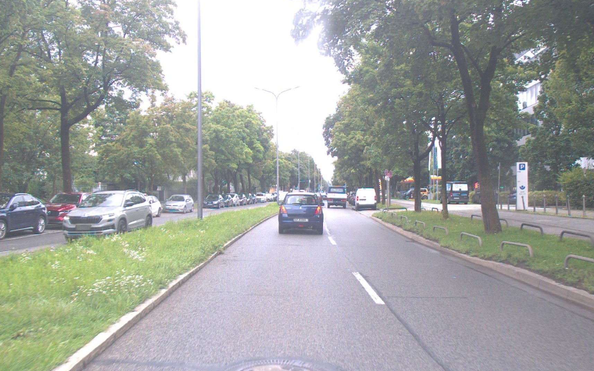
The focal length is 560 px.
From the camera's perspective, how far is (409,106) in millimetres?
23885

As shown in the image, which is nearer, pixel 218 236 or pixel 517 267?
pixel 517 267

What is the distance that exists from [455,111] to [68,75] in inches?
805

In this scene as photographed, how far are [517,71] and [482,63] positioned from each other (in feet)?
9.88

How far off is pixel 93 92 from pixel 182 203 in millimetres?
15037

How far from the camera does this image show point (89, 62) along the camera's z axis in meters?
34.8

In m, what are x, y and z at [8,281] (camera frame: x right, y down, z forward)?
(-3.76, 1.19, 7.31)

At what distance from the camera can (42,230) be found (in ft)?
76.7

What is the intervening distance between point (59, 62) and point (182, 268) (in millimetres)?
24309

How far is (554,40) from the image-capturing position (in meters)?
10.3

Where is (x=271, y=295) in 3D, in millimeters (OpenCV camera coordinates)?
(-375, 1522, 8088)

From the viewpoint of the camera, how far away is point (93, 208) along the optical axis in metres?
18.3

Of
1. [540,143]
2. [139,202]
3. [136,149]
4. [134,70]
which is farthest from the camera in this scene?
[540,143]

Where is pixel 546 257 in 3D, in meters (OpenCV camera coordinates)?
(4.82, 1.33, 10.81)

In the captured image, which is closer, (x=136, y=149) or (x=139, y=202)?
(x=139, y=202)

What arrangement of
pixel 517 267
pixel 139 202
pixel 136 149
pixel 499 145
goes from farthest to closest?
1. pixel 499 145
2. pixel 136 149
3. pixel 139 202
4. pixel 517 267

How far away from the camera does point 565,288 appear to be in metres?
8.71

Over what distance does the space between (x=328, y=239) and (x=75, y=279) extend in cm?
1162

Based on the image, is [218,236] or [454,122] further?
[454,122]

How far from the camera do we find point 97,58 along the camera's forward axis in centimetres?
3136

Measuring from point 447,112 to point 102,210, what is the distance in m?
16.4

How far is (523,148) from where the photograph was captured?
4956 cm

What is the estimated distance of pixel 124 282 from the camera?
23.5 ft
